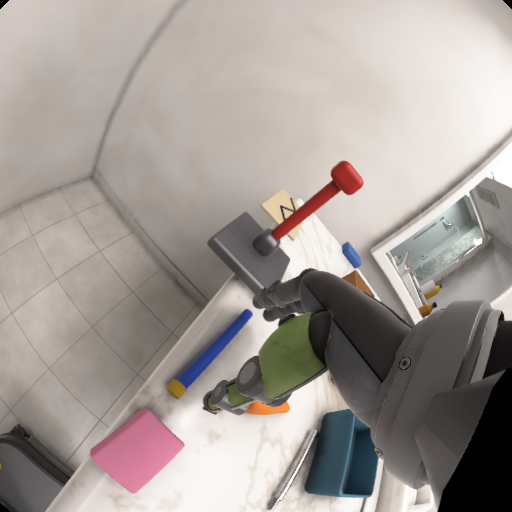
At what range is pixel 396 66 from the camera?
40.2 cm

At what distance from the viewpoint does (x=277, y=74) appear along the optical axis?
22.21 inches

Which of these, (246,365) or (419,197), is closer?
(246,365)

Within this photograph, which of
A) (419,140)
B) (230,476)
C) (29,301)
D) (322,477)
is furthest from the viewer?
(29,301)

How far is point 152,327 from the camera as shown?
3.160 feet

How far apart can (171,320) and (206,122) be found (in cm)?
98.0

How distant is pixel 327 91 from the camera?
1.786ft

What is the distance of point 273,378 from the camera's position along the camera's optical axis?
0.276ft

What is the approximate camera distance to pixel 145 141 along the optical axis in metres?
0.866

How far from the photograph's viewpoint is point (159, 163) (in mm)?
899

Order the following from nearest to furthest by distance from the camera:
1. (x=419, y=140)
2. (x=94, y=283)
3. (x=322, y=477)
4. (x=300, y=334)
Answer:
(x=300, y=334) < (x=322, y=477) < (x=419, y=140) < (x=94, y=283)

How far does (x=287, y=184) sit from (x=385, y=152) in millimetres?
380

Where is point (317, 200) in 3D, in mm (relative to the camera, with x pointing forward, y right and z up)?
(233, 71, 64)

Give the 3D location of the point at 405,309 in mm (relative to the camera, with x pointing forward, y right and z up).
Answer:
(802, 692, -248)

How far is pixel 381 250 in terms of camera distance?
2.233ft

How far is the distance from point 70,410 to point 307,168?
134.3 cm

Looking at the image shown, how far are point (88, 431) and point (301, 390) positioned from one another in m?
0.946

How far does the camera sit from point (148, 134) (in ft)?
2.762

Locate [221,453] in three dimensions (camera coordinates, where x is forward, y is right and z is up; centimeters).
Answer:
(12.7, -3.0, -17.0)

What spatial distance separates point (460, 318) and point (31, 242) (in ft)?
4.428

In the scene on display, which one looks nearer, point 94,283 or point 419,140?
point 419,140

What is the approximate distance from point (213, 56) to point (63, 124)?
0.797 metres

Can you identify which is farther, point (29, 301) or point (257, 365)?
point (29, 301)
